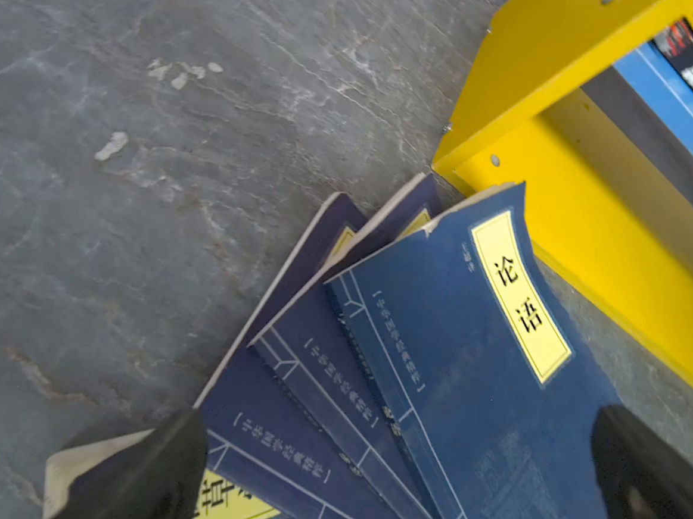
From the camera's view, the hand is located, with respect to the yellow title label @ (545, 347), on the left.
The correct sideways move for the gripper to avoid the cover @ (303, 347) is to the right.
